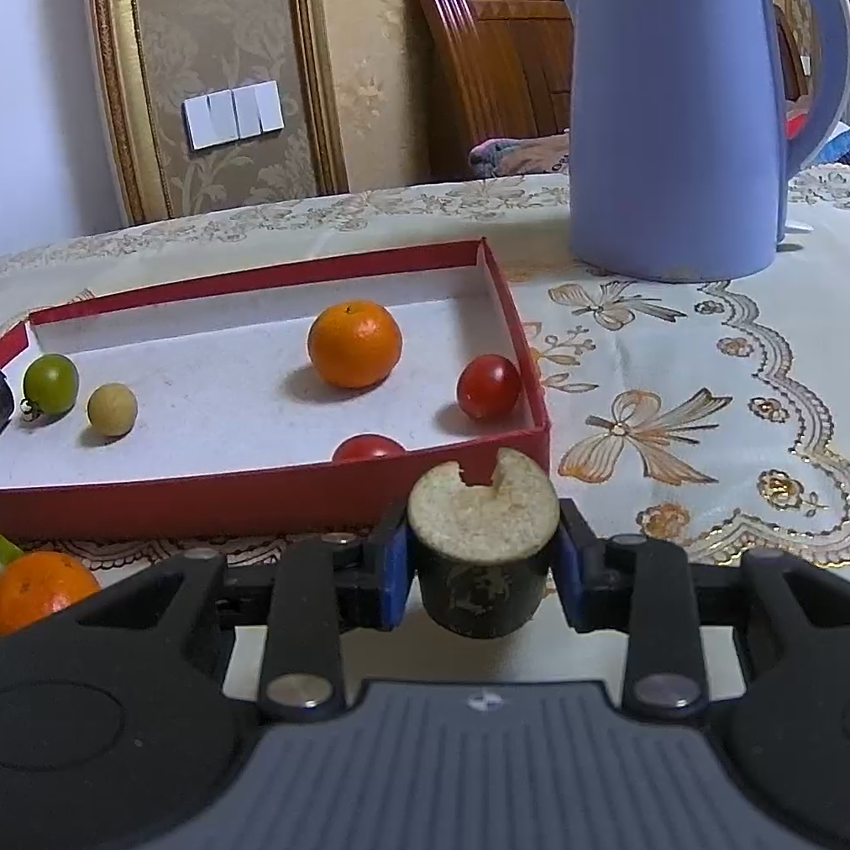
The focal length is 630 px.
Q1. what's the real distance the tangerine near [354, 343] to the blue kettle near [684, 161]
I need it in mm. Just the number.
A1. 223

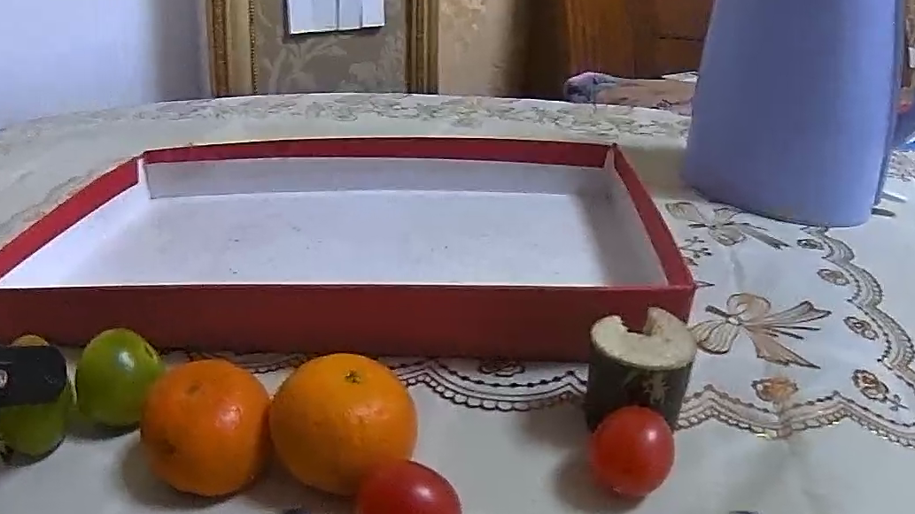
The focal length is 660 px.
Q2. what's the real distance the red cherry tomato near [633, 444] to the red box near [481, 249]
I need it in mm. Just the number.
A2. 175

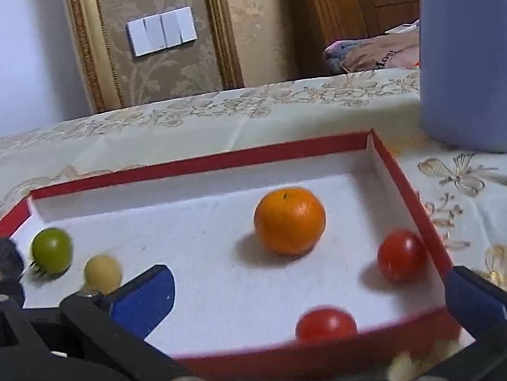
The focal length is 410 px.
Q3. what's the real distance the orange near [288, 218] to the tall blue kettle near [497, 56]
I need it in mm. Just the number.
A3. 220

